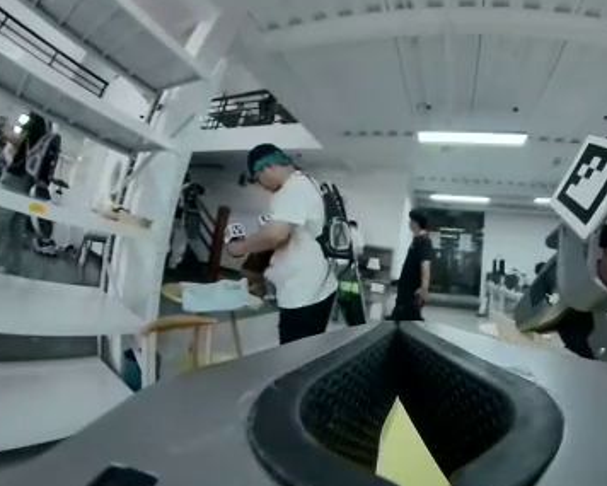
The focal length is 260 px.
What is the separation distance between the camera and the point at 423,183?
4884 mm

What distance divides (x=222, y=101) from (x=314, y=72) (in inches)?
161.88

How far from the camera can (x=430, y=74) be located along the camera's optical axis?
1.911m

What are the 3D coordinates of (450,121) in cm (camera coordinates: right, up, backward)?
(164.9, 140.0, -241.3)

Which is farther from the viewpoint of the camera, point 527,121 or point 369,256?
point 369,256

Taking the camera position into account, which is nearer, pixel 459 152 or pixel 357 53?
pixel 357 53

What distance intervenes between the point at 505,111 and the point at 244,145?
4.245 meters

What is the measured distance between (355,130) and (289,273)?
289.5cm

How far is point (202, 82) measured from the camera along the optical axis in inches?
55.26

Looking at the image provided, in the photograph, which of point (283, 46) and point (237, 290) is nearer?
point (237, 290)

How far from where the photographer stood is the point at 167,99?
155.5 cm

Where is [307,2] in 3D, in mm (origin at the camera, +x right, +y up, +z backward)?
(-112, 1845, -1547)

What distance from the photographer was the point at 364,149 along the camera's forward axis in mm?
4036

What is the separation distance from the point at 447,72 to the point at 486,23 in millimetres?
537

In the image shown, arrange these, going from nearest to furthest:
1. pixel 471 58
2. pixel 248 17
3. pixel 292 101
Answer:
pixel 471 58
pixel 248 17
pixel 292 101

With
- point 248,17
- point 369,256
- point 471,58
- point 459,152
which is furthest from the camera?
point 369,256

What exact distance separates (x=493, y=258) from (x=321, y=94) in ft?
15.209

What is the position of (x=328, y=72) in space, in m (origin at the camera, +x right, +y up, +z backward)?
(0.162, 1.771, -2.365)

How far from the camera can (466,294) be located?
15.870 feet

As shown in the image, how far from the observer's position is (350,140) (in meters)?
3.809

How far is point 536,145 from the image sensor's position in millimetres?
2366

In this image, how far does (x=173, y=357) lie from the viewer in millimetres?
1597

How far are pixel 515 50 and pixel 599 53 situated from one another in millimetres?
770
